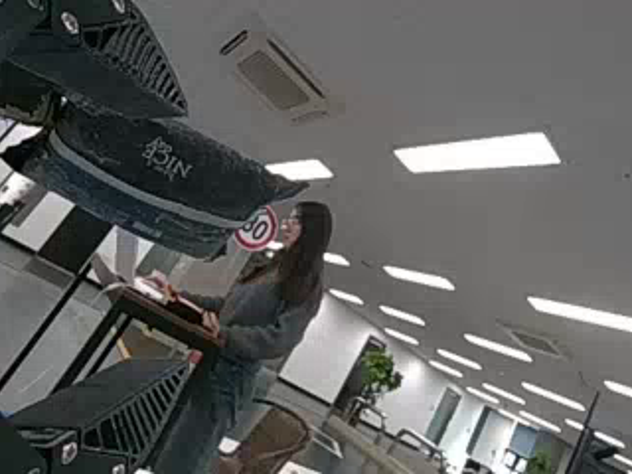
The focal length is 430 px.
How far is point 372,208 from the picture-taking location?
4.687 metres

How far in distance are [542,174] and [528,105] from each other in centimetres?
61.8

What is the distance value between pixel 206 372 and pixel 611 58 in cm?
203.9

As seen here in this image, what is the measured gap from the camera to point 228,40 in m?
3.283

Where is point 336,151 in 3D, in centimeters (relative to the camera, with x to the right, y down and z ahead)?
(19.7, -79.3, 394.4)

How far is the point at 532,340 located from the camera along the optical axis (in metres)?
5.600

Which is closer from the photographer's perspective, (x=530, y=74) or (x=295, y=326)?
(x=295, y=326)

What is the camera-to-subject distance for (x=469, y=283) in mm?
5126

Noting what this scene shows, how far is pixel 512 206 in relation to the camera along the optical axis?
10.317 feet

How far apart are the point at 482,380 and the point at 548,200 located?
5514 mm

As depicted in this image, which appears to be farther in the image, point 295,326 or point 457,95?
point 457,95

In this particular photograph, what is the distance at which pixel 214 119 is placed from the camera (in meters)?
4.974

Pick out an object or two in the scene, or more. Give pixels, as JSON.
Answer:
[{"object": "packet", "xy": [157, 172]}]

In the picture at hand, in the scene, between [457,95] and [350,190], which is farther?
[350,190]

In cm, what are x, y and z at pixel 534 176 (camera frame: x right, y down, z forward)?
(141.9, -39.3, 268.9)

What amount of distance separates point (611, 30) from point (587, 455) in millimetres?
6056

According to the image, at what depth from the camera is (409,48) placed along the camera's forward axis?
7.546 ft

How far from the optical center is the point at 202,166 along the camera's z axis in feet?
0.651
